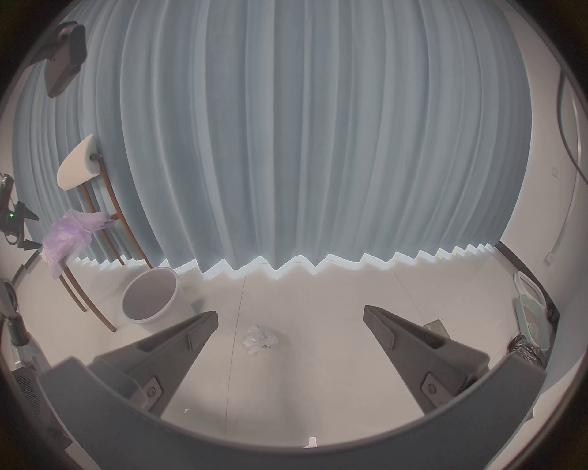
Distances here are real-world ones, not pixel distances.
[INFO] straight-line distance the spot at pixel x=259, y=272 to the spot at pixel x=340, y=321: 0.450 m
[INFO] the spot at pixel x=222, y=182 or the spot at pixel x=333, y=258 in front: the spot at pixel x=222, y=182
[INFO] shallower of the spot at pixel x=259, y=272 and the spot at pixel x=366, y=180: the spot at pixel x=366, y=180
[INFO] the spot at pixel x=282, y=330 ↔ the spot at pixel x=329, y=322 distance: 0.186 m
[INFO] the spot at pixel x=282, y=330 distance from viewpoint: 0.549 m
